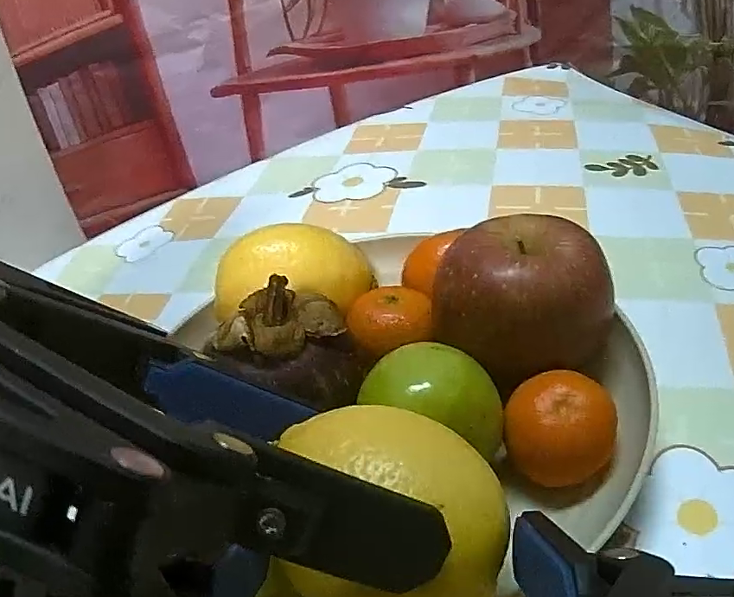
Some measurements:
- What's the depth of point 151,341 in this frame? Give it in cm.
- 16.1 centimetres.
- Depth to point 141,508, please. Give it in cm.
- 7.3 centimetres.
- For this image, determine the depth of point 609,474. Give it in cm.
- 17.9 centimetres.
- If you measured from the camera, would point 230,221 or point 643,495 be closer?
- Point 643,495.
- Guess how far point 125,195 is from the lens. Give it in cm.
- 91.0 centimetres.
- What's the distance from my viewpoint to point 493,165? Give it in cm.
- 39.5 centimetres.
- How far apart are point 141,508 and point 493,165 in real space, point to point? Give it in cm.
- 35.6 centimetres.
